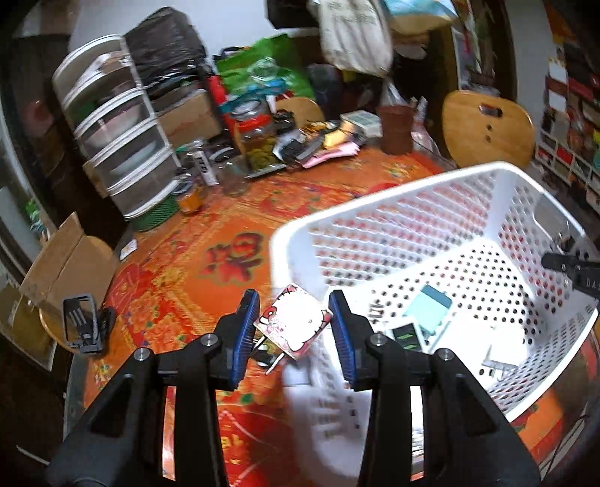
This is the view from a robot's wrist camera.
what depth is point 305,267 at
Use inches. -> Looking through the camera, point 305,267 is about 8.8 inches away.
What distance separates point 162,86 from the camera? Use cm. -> The camera sees point 162,86 at a depth of 69.5 centimeters.
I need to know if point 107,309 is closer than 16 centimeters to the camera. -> Nope
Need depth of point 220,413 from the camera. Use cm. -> From the viewpoint of this photo, point 220,413 is 20.3 centimeters away.
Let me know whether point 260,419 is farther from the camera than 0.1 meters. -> Yep
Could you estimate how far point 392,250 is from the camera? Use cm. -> Relative to the camera, point 392,250 sits at a depth of 24.6 centimeters.
